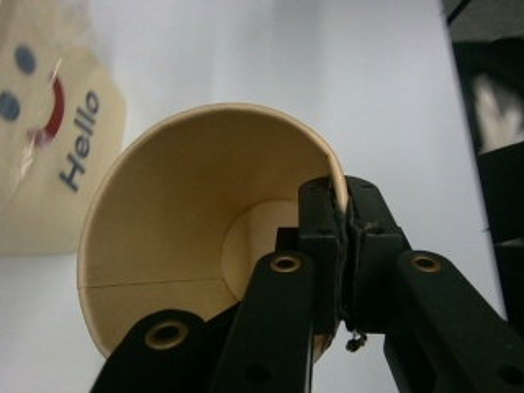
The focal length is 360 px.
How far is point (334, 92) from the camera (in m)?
0.293
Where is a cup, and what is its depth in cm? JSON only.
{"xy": [190, 221], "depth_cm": 17.2}
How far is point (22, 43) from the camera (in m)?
0.175
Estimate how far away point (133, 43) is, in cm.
31.4
